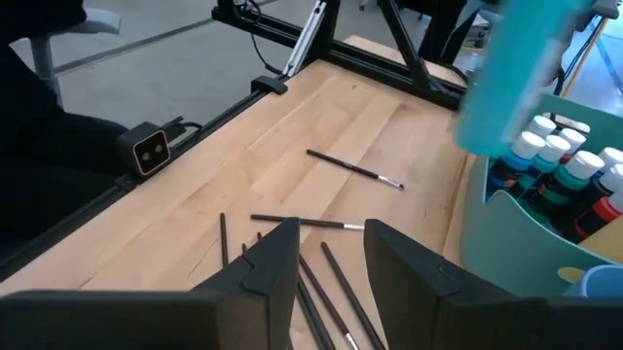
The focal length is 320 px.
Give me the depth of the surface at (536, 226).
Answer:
23.9 cm
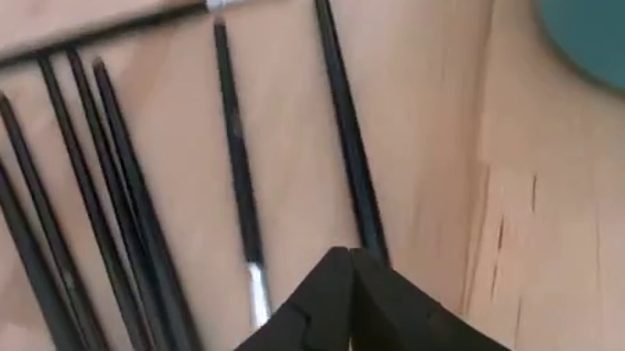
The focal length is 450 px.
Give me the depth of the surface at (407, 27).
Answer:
19.1 cm
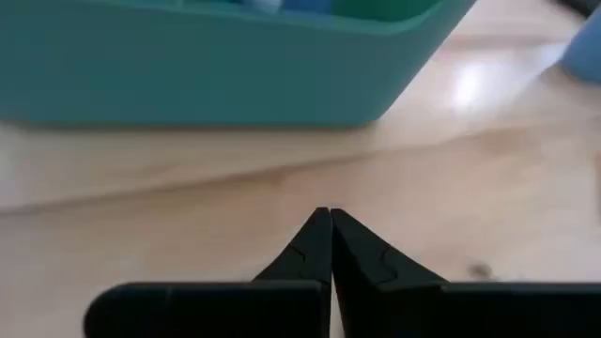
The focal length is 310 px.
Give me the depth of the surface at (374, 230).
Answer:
15.6 cm
